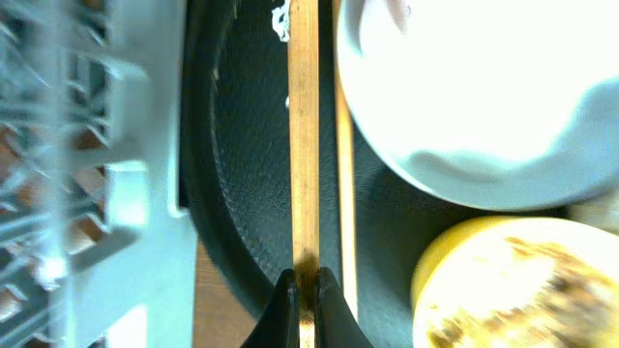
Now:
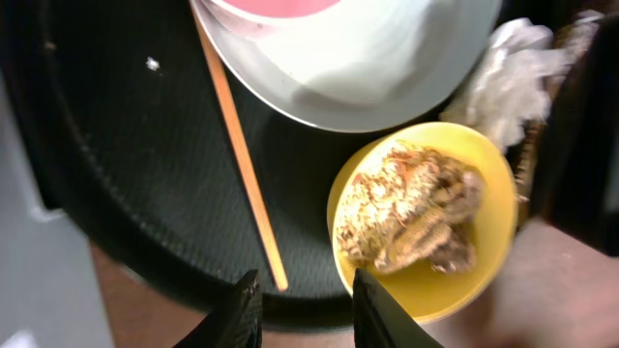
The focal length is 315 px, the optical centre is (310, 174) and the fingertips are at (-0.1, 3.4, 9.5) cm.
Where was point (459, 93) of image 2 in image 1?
[606, 193]
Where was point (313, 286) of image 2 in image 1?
[381, 342]
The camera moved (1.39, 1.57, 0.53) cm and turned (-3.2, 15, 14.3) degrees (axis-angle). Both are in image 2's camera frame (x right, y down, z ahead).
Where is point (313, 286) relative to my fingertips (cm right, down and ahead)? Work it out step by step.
Same point in image 1: (381, 342)
Lens distortion: small
With the camera's turn undone = (381, 342) rotated by (3.2, -15, -14.3) degrees = (332, 303)
Disparity in x = 332 − 313 = 19 px
Pixels from centre = 332 − 310 = 22 px
Depth = (focal length × move right − pixels from centre × move ahead) ÷ disparity = (315 × 1.39 − 22 × 0.53) ÷ 19 = (437.85 − 11.66) ÷ 19 = 426.19 ÷ 19 = 22.4 cm
Right of the camera = (x − centre x) × depth ÷ focal length = (313 − 310) × 22.4 ÷ 315 = 0.2 cm
Down from the camera = (y − centre y) × depth ÷ focal length = (286 − 174) × 22.4 ÷ 315 = 8.0 cm
Offset = (right, down, depth) − fingertips = (0.2, 8.0, 22.4) − (-0.1, 3.4, 9.5) = (0.3, 4.6, 12.9) cm
Would closing now pinch that exact spot? no
